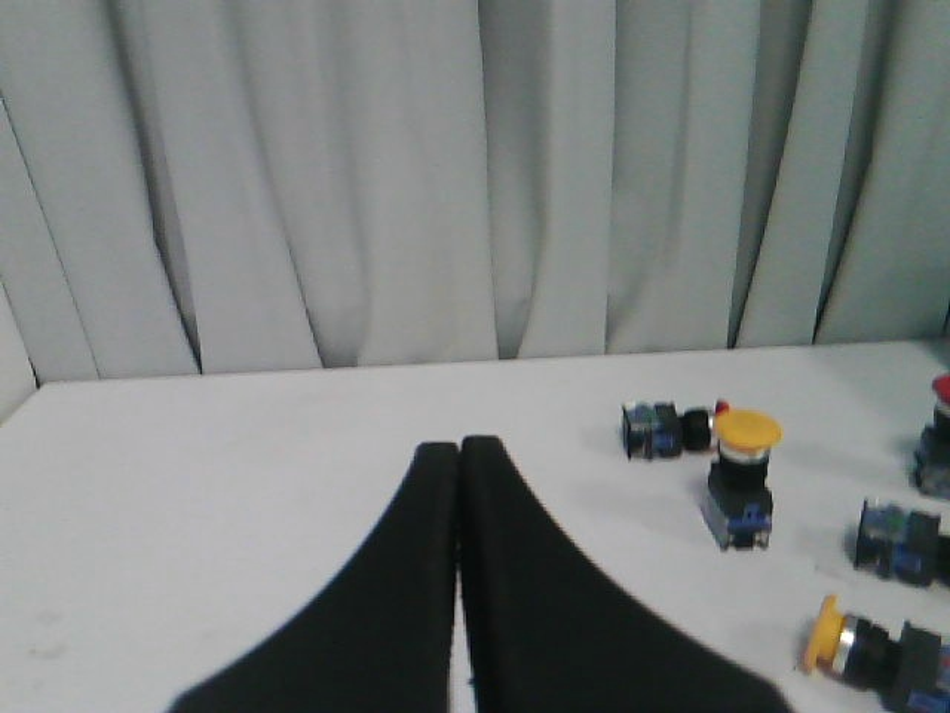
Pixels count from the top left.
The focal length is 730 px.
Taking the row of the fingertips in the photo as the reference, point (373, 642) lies below it.
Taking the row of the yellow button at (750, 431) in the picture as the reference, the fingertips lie below it.
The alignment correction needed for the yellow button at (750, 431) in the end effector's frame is 15.7 centimeters to the right and 12.7 centimeters down.
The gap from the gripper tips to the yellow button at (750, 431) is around 33.3 centimeters.
